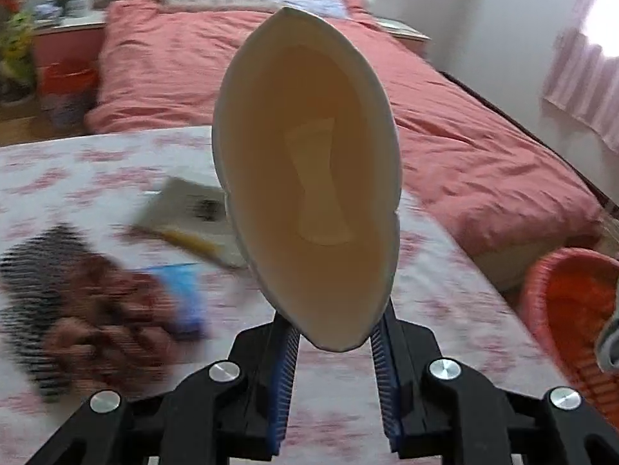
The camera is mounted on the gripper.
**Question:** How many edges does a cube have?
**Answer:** Twelve edges

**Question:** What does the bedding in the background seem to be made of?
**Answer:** It seems to be made of fabric.

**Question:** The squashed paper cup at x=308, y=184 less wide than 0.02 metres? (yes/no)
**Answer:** No.

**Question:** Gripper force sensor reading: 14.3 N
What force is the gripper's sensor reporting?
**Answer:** The gripper's force sensor is reporting 14.3 N.

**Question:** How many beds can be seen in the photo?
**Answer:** There is one bed in view.

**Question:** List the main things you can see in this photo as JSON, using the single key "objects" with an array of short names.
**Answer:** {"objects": ["pale squashed cup", "black gripper jaws", "table with a patterned cover", "brown scrunched item", "dark grey textured item", "blue item", "bed with pink bedding", "red basket", "curtain"]}

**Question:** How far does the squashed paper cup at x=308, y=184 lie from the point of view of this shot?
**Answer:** Approx. 0.097 metres.

